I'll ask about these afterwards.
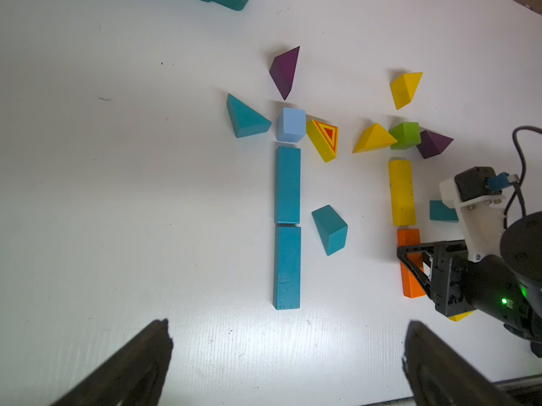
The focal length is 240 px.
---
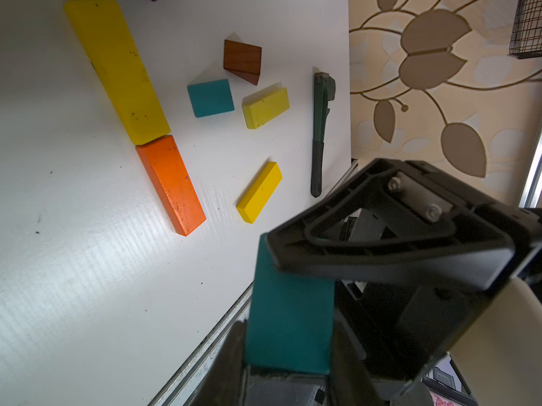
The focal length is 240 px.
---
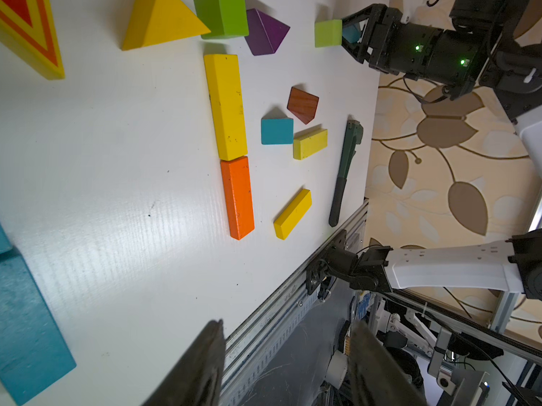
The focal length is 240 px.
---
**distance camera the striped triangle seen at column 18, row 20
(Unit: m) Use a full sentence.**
The camera is separated from the striped triangle seen at column 18, row 20 by 0.115 meters.

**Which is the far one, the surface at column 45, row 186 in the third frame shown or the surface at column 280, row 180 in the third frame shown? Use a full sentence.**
In terms of distance to the camera, between the surface at column 45, row 186 in the third frame shown and the surface at column 280, row 180 in the third frame shown the larger belongs to the surface at column 280, row 180 in the third frame shown.

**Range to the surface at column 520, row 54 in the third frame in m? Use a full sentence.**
The distance between the camera and the surface at column 520, row 54 in the third frame comes out to 0.238 meters.

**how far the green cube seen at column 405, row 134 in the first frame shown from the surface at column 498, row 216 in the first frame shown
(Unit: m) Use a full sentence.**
Measured point to point, the green cube seen at column 405, row 134 in the first frame shown and the surface at column 498, row 216 in the first frame shown are 0.146 meters apart.

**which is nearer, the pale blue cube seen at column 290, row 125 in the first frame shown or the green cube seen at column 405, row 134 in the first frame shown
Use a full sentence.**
Looking at the pale blue cube seen at column 290, row 125 in the first frame shown and the green cube seen at column 405, row 134 in the first frame shown, the camera sits closer to the pale blue cube.

